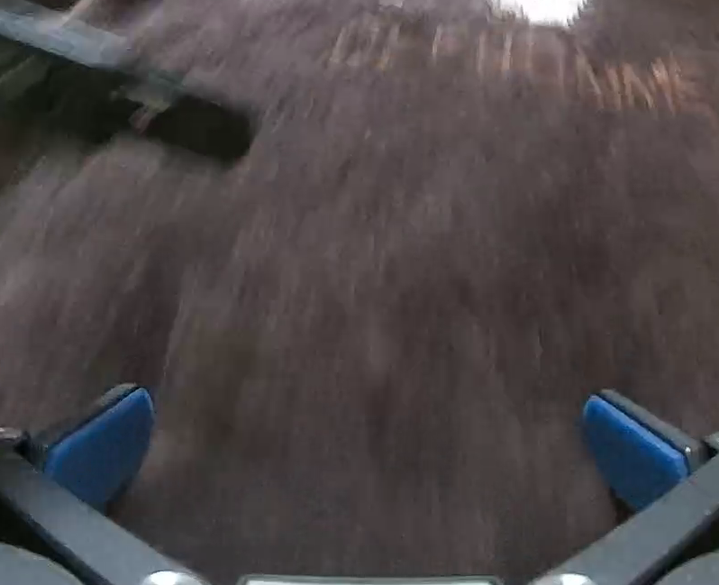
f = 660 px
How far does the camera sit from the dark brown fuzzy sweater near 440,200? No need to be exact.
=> It's about 177 millimetres away.
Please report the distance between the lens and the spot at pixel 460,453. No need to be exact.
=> It's roughly 131 millimetres from the lens.
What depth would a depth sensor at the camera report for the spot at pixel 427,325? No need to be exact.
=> 151 millimetres from the camera.
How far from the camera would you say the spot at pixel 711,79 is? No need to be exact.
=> Approximately 216 millimetres.
